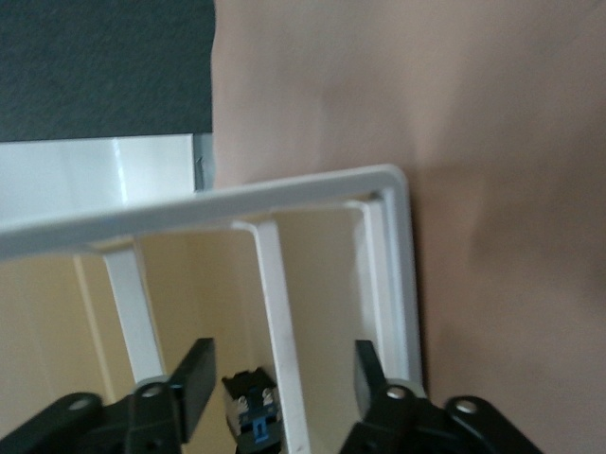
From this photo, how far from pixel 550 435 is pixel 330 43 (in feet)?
0.892

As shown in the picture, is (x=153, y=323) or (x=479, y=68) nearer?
(x=479, y=68)

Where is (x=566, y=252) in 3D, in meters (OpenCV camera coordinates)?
(0.105, 0.008, 0.147)

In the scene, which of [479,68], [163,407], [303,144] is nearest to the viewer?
[163,407]

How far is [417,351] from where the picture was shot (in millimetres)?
230

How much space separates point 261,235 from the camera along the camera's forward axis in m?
0.189

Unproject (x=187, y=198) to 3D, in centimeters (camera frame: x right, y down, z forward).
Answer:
(-5.2, -1.4, 16.1)

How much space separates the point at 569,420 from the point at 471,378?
1.98 inches

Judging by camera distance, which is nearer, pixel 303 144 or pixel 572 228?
pixel 572 228

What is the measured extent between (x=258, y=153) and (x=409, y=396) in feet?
1.218

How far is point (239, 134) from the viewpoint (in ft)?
1.623

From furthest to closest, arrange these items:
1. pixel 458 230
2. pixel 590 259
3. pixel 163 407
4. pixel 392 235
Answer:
pixel 392 235, pixel 458 230, pixel 590 259, pixel 163 407

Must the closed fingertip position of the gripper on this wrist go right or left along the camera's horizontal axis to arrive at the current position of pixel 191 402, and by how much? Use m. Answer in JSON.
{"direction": "left", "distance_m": 0.030}

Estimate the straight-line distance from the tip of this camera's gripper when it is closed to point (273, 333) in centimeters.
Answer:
4.9

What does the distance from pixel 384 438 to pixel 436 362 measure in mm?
156

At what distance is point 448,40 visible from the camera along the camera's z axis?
181 millimetres

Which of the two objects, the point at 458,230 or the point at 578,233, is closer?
the point at 578,233

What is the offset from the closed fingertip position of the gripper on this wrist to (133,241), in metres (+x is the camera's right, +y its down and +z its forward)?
(-0.070, -0.057, 0.007)

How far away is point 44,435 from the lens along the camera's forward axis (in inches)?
3.72

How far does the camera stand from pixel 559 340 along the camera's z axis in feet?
0.509

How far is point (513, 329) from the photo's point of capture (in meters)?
0.174

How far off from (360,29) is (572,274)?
191 mm

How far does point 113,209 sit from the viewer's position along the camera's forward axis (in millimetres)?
151

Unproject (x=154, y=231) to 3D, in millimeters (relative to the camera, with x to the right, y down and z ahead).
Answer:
(-64, 0, 155)

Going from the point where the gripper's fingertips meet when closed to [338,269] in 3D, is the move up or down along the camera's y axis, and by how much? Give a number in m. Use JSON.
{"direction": "up", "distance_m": 0.036}

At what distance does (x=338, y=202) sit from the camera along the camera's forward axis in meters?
0.201

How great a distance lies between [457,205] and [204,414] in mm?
383
